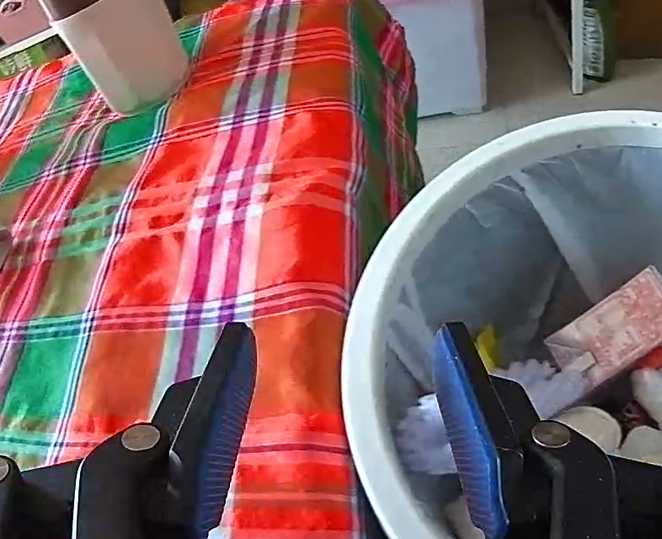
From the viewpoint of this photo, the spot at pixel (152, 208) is 27.4 centimeters away.
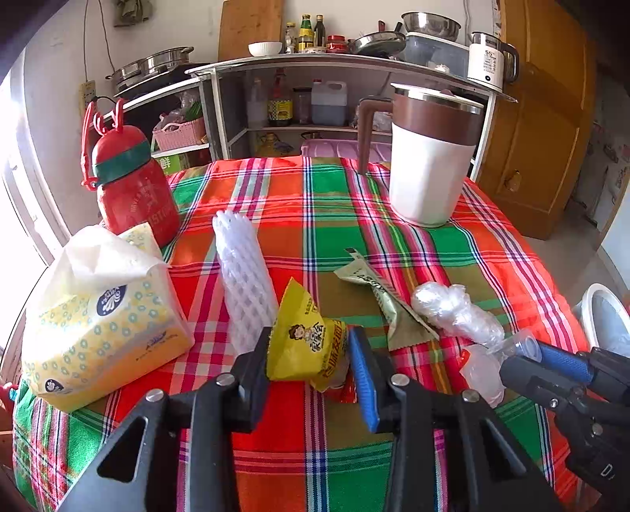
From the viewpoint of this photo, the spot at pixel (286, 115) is 92.1 centimeters away.
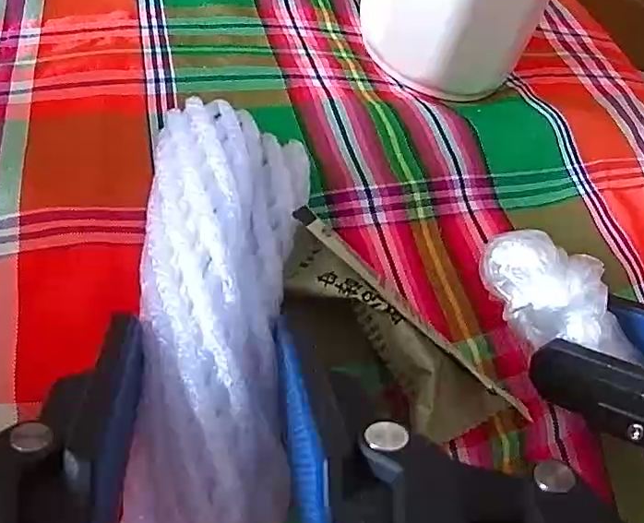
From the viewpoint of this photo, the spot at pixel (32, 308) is 13.5 centimeters away.
